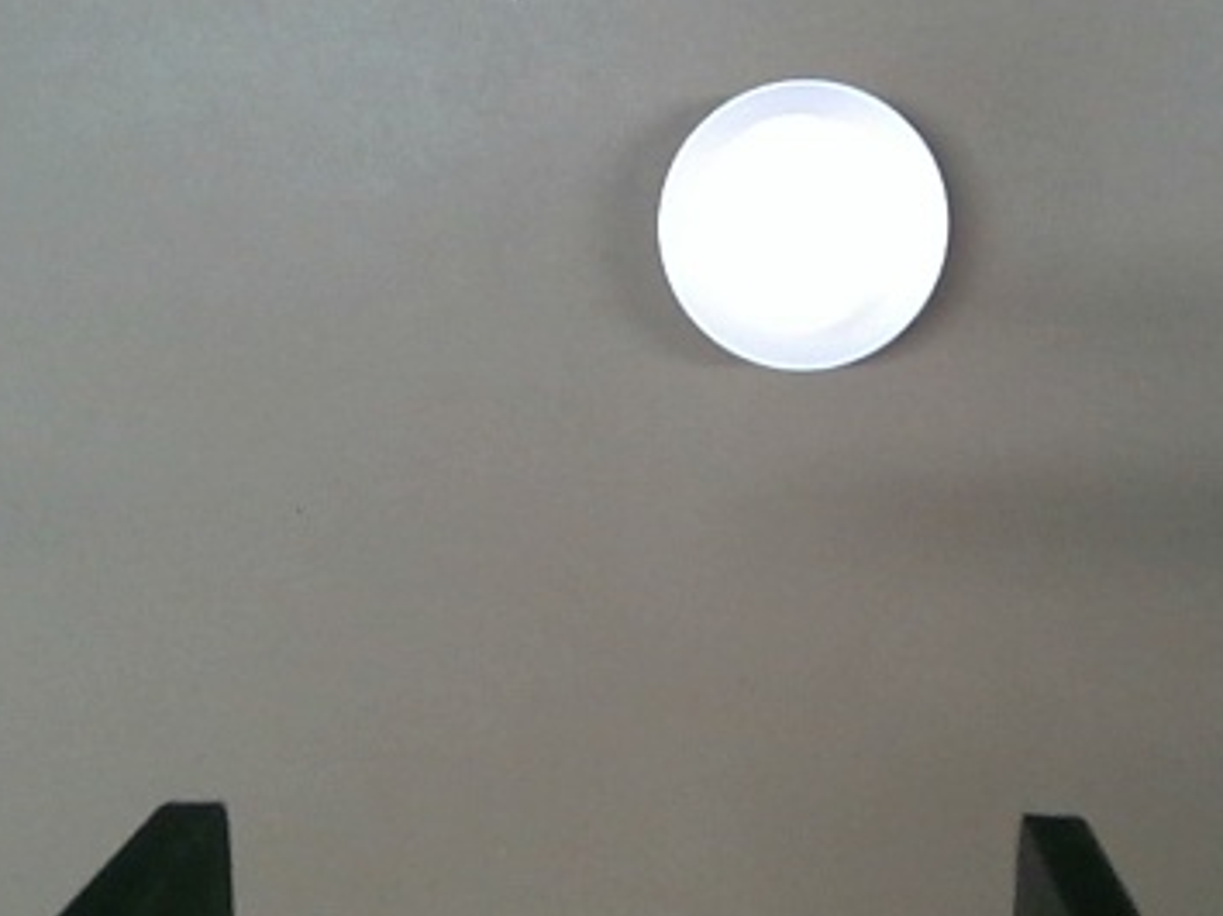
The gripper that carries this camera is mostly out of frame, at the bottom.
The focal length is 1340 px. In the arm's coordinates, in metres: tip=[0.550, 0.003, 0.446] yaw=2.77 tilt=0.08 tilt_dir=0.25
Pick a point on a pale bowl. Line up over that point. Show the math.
Pale bowl: pixel (800, 222)
Going straight down, the gripper lands at: (751, 391)
Offset right in the image ≈ 0.024 m
Offset up in the image ≈ 0.076 m
Image right, in the arm's axes = (cos(yaw), sin(yaw)) = (cos(2.77), sin(2.77)) = (-0.932, 0.363)
Image up, in the arm's axes = (-sin(yaw), cos(yaw)) = (-0.363, -0.932)
Move = offset right × image right + offset up × image up = 0.024 × (-0.932, 0.363) + 0.076 × (-0.363, -0.932) = (-0.050, -0.062) m
Goal = tip + move = (0.550, 0.003) + (-0.050, -0.062) = (0.500, -0.059) m
Length of the move = √((-0.050)² + (-0.062)²) = 0.080 m
Already lined up (within 0.02 m)? 0.080 ≥ 0.02, so no
